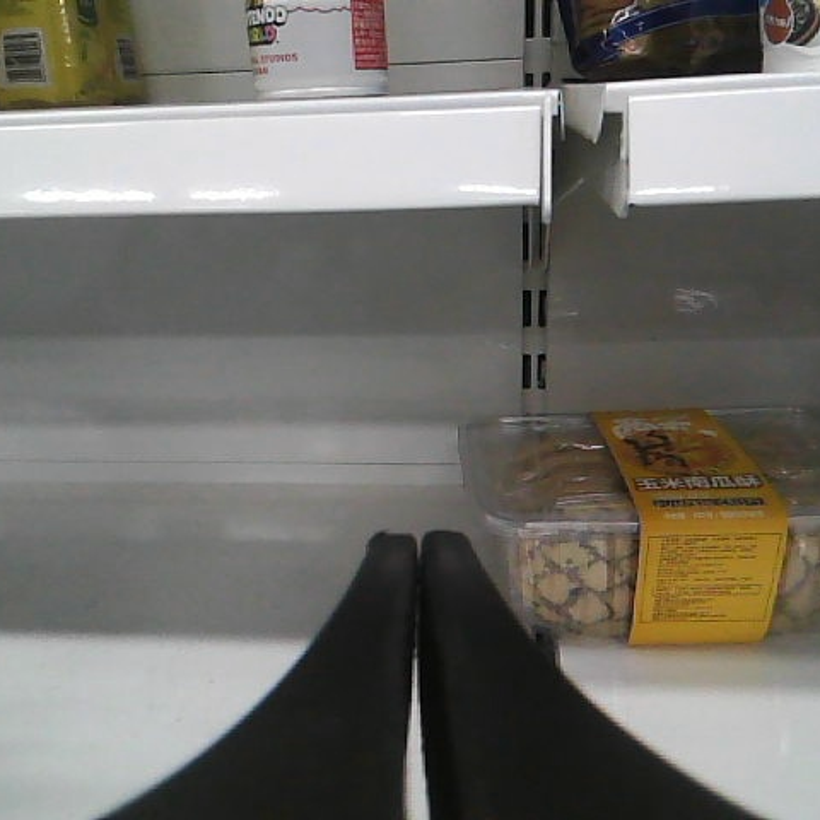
Prompt: Which is closer to the manipulator's fingertips, the red label seen at (373, 46) or the yellow label seen at (714, 521)?
Response: red label

